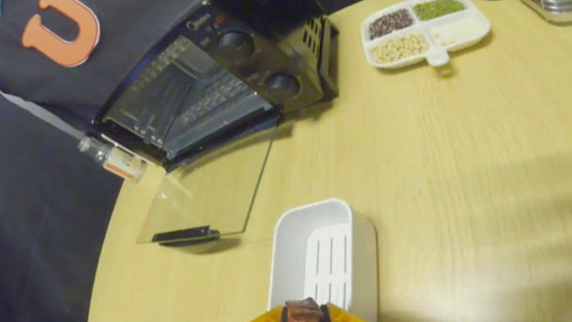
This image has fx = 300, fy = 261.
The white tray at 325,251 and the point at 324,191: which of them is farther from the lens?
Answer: The point at 324,191
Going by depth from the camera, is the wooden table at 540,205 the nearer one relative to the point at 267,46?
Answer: Yes
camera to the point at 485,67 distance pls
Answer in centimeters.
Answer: Roughly 25.0 cm
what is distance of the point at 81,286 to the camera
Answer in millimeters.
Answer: Roughly 773 mm
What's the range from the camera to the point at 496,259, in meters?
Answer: Roughly 0.151 m
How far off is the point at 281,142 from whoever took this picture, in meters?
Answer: Roughly 0.390 m
